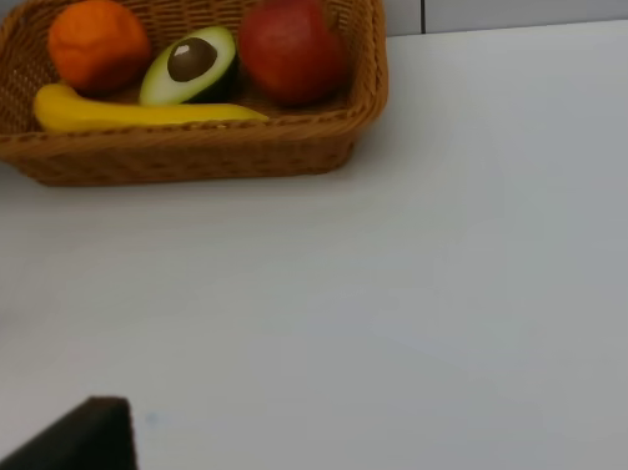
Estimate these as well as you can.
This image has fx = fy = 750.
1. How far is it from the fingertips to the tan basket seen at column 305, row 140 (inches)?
15.1 in
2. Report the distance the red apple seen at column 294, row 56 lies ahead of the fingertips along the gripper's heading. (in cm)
44.4 cm
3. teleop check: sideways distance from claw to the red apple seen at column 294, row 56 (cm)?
6.8 cm to the left
